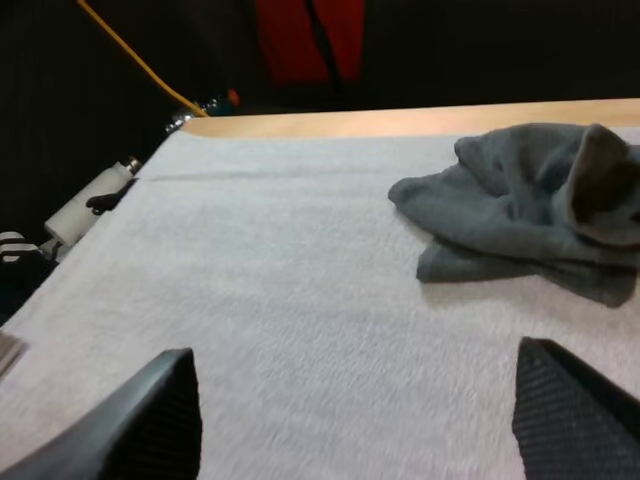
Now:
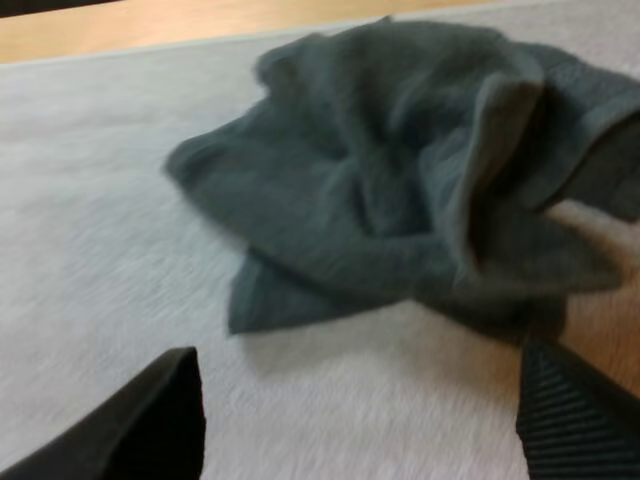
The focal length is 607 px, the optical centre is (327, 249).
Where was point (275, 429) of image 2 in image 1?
[436, 331]
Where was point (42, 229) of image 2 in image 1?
[303, 222]
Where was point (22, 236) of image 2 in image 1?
[290, 225]
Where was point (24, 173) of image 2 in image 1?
[296, 193]
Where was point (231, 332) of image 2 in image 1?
[416, 281]
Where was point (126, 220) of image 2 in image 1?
[357, 222]
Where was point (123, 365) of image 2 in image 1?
[345, 293]
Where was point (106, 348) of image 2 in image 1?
[336, 284]
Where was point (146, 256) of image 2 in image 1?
[367, 241]
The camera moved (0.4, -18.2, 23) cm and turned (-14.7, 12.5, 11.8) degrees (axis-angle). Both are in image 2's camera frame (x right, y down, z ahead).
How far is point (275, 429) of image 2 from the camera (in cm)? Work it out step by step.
In image 1: (436, 331)
Lens distortion: small
Without the rotation = (436, 331) rotated by (14.7, -12.5, -11.8) degrees = (301, 165)
Parallax in y = 165 - 429 = -264 px
Pixels from centre = 165 - 249 = -84 px
Depth = (focal length * move down - pixels from centre * move ahead) / parallax = (607 * (-18.2) - (-84) * 23) / (-264) = (-11047.4 - (-1932)) / (-264) = -9115.4 / (-264) = 34.5 cm
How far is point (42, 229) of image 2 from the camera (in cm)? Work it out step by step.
In image 1: (303, 222)
Lens distortion: small
Without the rotation = (303, 222) rotated by (14.7, -12.5, -11.8) degrees = (140, 78)
Parallax in y = 78 - 229 = -151 px
Pixels from centre = 78 - 249 = -171 px
Depth = (focal length * move down - pixels from centre * move ahead) / parallax = (607 * (-18.2) - (-171) * 23) / (-151) = (-11047.4 - (-3933)) / (-151) = -7114.4 / (-151) = 47.1 cm
